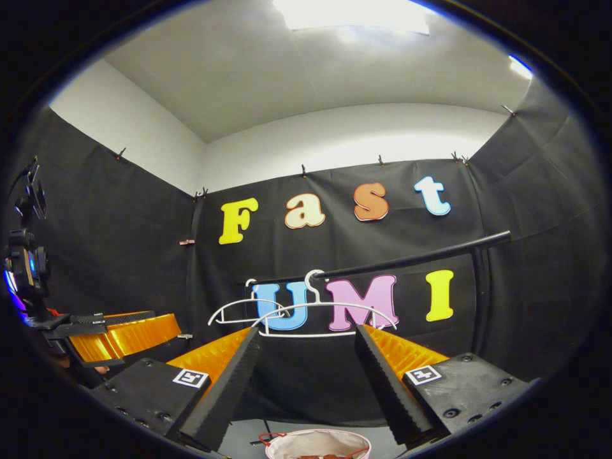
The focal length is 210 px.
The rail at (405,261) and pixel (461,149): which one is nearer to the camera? rail at (405,261)
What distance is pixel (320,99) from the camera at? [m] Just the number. 1.93
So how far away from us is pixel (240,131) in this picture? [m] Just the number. 2.34
